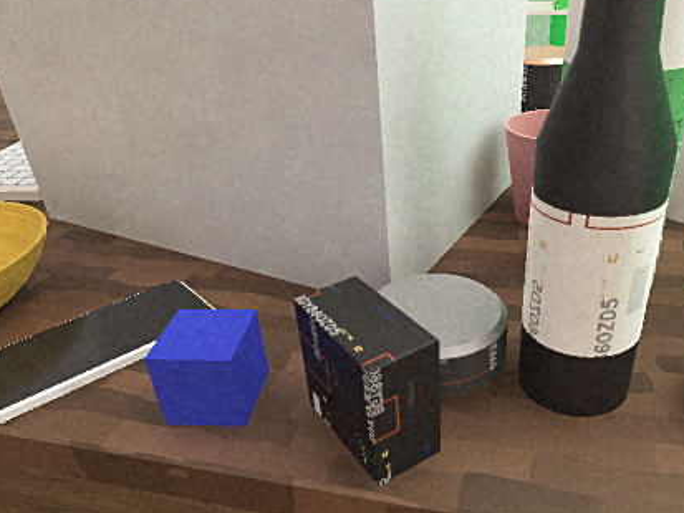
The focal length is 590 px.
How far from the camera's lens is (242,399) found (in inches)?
12.30

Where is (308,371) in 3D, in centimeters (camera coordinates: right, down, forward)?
(-1.7, 6.1, 31.0)

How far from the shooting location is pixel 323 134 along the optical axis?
36.8 cm

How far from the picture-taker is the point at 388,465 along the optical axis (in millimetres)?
269

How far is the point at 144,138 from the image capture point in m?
0.464

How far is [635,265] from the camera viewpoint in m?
0.254

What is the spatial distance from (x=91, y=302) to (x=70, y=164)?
15.2cm

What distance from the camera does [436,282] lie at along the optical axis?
0.361 m

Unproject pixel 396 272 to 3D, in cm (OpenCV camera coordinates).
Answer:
(3.7, 1.1, 39.7)

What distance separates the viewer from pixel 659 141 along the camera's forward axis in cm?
23.1

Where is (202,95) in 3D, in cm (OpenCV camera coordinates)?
(-9.2, -10.8, 41.0)

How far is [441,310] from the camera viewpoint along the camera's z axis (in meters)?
0.334

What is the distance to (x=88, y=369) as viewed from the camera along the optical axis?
0.363m
